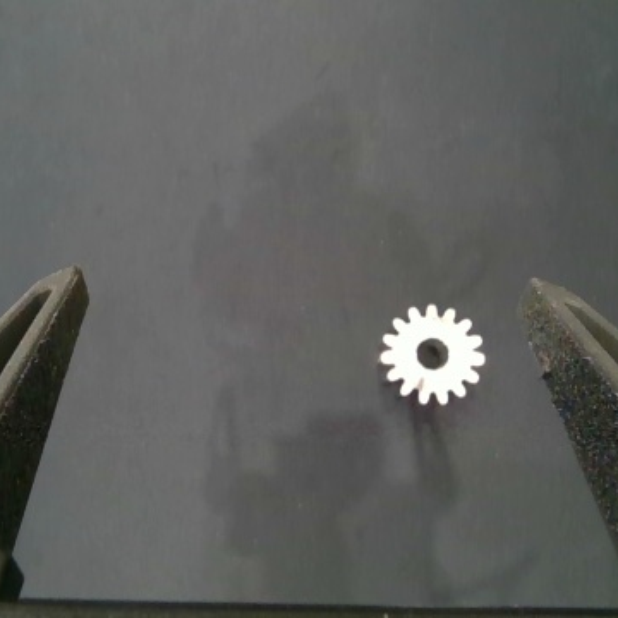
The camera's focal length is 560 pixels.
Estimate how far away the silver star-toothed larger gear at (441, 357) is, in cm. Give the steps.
Physical size ≈ 4.7 cm
Edges: (383, 338), (474, 369)
Size in pixels = √((474 - 383)² + (369 - 338)²) = 96 px
Depth = focal length · physical size / size in pixels = 560 · 4.7 / 96 = 27.4 cm
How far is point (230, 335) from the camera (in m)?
0.33
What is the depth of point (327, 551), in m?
0.30
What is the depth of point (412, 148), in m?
0.34
